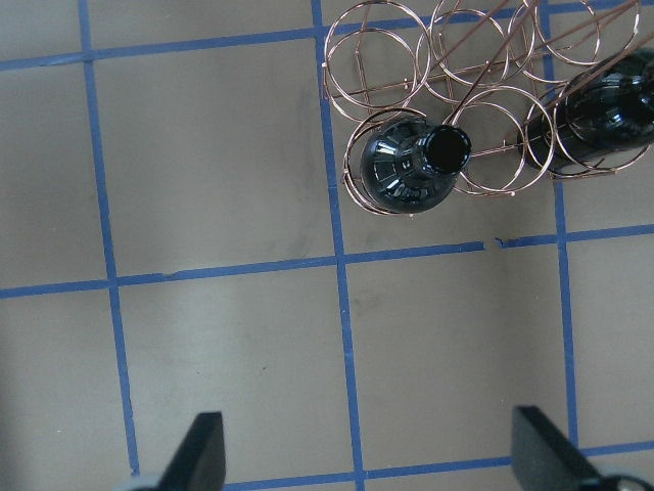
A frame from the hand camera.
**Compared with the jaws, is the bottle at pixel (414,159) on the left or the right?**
right

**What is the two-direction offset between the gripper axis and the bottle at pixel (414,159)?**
3.6 centimetres right / 9.8 centimetres up

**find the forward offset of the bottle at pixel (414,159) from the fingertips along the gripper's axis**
11.9 centimetres

